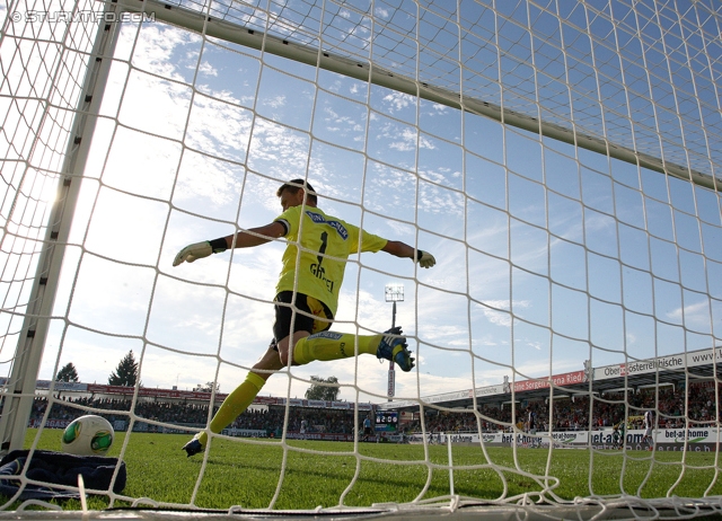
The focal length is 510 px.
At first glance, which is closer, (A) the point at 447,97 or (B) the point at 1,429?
(B) the point at 1,429

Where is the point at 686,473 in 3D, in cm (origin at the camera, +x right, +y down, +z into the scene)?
(302, 197, 472)

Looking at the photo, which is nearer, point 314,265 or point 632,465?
point 314,265

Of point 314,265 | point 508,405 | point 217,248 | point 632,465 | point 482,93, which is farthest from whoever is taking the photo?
point 508,405

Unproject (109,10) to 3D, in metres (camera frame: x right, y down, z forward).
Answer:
(-1.48, -1.47, 2.99)

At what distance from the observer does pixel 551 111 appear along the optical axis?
3766 mm

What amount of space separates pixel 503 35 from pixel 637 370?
18.1 meters

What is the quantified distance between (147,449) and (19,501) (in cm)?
490

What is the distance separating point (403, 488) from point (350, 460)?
2.32 meters

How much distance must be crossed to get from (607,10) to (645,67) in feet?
1.73

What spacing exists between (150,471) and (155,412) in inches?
1152

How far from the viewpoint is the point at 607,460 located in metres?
7.09

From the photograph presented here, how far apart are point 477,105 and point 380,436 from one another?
26.4 meters

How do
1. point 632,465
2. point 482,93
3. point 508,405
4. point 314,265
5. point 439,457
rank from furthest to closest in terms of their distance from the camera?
point 508,405
point 439,457
point 632,465
point 482,93
point 314,265

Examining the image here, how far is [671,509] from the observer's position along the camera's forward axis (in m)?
2.12

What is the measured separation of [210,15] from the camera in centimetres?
317

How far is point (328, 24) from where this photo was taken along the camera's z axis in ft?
11.4

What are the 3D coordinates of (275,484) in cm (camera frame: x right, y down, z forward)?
(-47, 122, 278)

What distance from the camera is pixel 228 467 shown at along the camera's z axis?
12.1 ft

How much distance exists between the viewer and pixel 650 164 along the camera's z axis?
13.7 ft

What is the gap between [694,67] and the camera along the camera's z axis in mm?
4098

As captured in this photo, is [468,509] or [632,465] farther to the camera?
[632,465]

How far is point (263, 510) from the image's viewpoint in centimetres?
157
